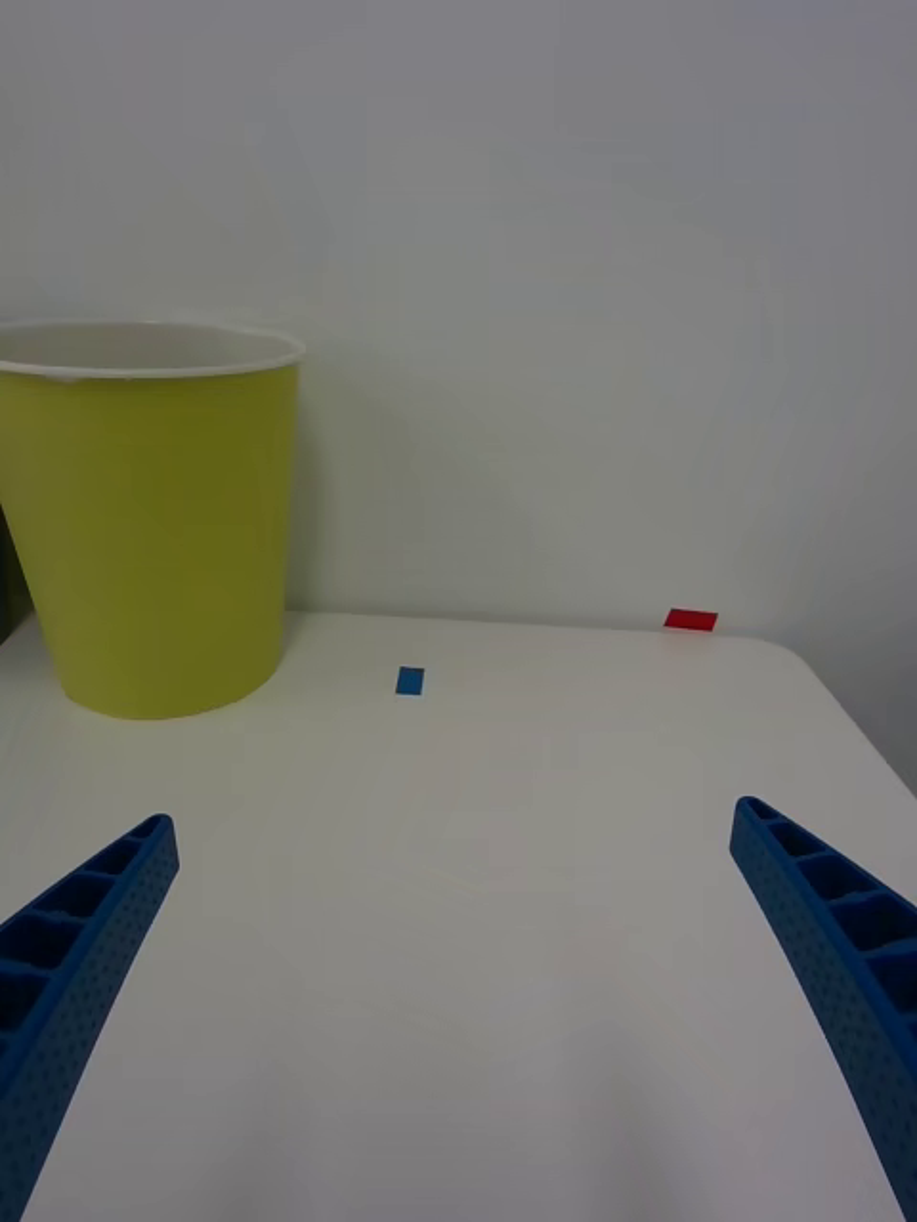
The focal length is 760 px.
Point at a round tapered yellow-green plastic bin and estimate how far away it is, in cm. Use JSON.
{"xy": [148, 510], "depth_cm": 42.4}
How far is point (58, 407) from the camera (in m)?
0.38
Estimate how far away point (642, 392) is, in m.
0.58
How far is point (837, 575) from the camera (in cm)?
65.1
